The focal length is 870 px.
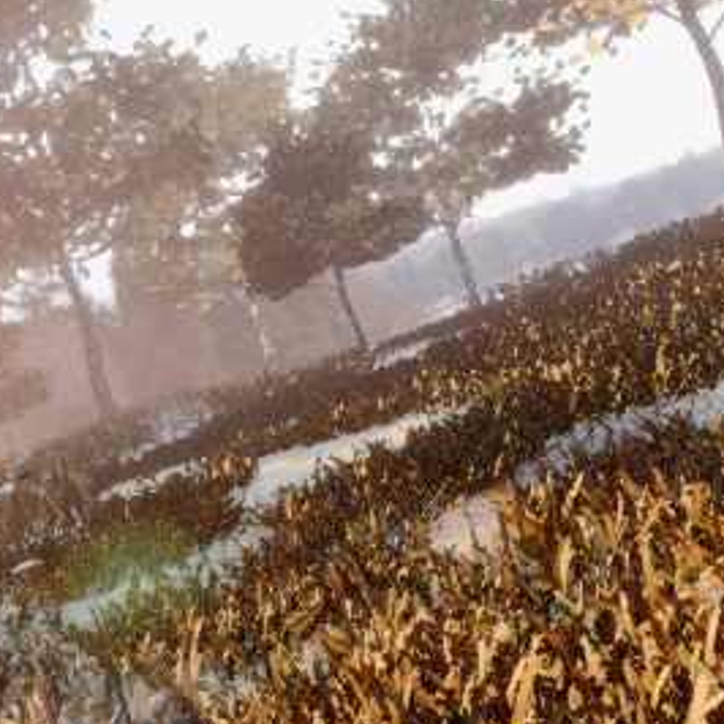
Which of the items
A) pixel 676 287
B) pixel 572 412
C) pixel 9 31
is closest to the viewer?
pixel 572 412

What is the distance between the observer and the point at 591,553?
5.47m

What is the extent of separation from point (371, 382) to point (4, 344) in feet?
101

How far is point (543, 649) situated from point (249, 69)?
53.7 metres

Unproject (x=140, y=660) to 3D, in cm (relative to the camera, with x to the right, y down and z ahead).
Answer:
(-155, 203, 586)

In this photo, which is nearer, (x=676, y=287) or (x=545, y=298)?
(x=676, y=287)

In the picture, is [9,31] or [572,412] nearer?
[572,412]

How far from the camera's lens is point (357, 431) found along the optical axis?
14337mm

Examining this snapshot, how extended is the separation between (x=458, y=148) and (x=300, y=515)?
42254 mm

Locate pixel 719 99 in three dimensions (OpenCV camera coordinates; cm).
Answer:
(1837, -1415, 5025)

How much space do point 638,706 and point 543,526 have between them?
3.17 meters

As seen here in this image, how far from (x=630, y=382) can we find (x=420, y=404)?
17.0ft

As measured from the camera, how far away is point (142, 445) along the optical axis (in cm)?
2867

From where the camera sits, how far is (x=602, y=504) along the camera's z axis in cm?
616

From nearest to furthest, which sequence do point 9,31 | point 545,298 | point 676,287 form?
point 676,287, point 545,298, point 9,31

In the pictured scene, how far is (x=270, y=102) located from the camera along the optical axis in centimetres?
5202

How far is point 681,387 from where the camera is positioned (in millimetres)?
9486

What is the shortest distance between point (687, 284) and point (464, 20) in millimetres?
34423

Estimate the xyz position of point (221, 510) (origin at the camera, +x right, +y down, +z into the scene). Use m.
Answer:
(-1.69, 1.71, 10.10)

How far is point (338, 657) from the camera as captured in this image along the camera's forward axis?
4.94m

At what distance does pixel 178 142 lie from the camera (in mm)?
39592

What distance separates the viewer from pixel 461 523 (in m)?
7.90
